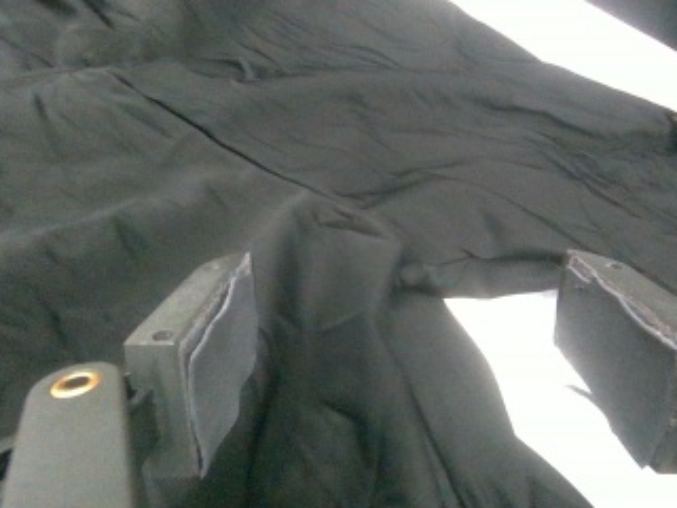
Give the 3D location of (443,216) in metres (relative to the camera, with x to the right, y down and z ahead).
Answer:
(0.047, -0.016, 0.202)

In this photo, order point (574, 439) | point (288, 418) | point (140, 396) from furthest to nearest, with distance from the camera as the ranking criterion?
point (574, 439)
point (288, 418)
point (140, 396)

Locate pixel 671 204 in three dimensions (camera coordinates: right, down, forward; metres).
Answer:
(0.176, -0.026, 0.232)

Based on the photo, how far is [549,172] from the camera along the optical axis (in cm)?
23.6

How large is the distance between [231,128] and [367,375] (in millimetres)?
115

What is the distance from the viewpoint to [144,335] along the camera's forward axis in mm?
68

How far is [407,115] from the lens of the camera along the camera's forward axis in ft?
0.771

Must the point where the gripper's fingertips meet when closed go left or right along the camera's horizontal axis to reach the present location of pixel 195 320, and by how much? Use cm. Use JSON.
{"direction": "left", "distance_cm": 3.8}

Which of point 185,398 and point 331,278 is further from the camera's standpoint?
point 331,278

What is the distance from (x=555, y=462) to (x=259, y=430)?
10.0 centimetres

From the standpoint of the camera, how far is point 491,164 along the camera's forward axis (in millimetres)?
230

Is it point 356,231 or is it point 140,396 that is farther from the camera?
point 356,231

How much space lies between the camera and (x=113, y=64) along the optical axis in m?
0.198

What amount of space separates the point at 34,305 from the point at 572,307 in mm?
145

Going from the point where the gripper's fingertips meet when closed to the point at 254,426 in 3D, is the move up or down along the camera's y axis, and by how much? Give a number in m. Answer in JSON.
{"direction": "down", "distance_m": 0.039}

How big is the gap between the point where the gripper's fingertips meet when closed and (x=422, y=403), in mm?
53

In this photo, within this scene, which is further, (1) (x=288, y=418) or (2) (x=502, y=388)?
(2) (x=502, y=388)

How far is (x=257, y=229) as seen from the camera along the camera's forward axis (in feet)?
0.555

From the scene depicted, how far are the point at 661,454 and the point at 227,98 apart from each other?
0.627 ft

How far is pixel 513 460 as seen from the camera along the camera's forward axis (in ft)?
0.480

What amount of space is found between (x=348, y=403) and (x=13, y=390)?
0.093m

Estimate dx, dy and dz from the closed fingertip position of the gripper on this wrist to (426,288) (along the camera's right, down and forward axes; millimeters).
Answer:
(19, 6, 64)

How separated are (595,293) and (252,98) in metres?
0.167

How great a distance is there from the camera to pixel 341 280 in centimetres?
15.6

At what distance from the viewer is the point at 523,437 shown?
153 millimetres

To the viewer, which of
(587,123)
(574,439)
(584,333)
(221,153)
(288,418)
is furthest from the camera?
(587,123)

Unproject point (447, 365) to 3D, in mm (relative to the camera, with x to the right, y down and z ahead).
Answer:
(38, 39, 159)
